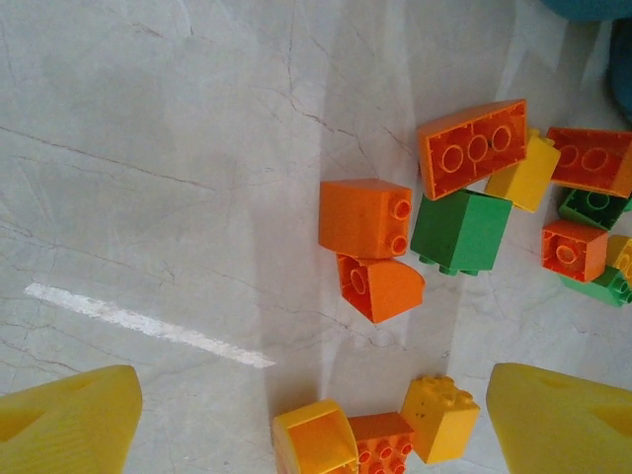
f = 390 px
Given the orange brick at (574, 247) and the yellow lego at (441, 412), the object more distant from the gripper's fingertips is the orange brick.
The way the yellow lego at (441, 412) must go, vertically in the frame, to land at the yellow brick at (619, 244) is up.
To line up with the yellow brick at (619, 244), the gripper should sidestep right.
